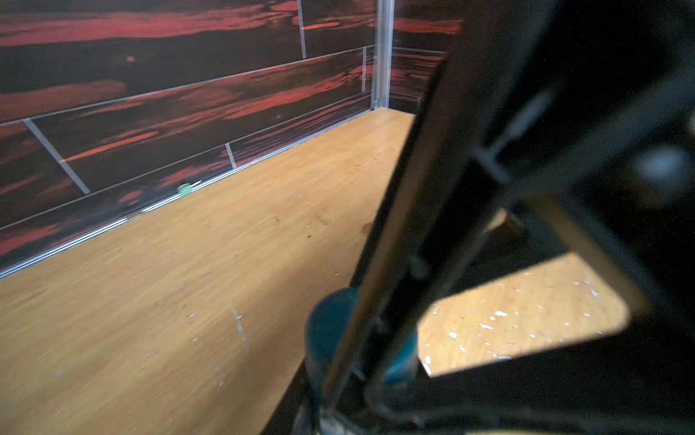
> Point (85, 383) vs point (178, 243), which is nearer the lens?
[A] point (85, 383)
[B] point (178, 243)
[A] point (85, 383)
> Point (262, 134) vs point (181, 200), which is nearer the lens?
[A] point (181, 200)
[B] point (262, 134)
[A] point (181, 200)
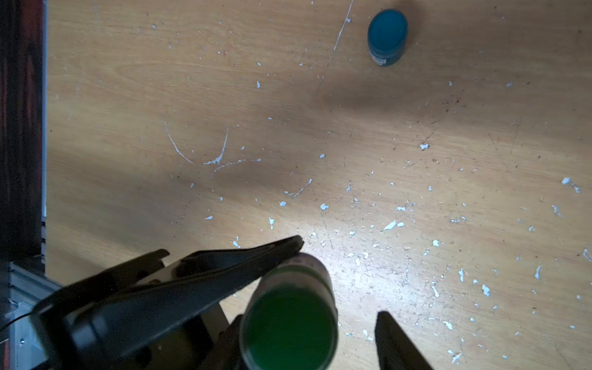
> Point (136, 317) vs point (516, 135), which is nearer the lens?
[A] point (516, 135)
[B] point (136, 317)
[B] point (136, 317)
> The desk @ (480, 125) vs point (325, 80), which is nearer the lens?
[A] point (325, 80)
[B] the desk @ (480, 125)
[B] the desk @ (480, 125)
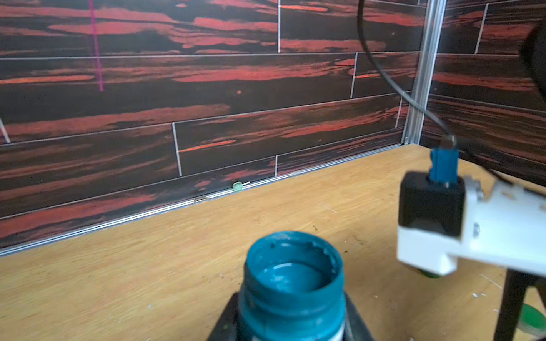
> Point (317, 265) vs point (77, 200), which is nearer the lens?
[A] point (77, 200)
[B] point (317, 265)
[B] point (317, 265)
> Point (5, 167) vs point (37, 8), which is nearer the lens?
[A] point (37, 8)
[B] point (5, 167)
[A] point (37, 8)
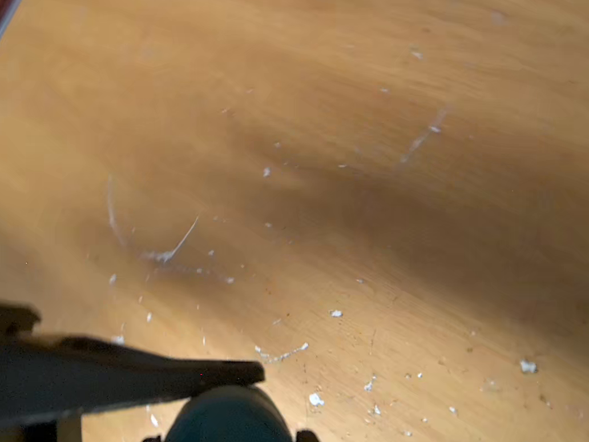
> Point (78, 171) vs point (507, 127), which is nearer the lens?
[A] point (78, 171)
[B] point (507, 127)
[B] point (507, 127)
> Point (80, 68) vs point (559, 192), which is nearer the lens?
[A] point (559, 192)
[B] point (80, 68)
[A] point (559, 192)
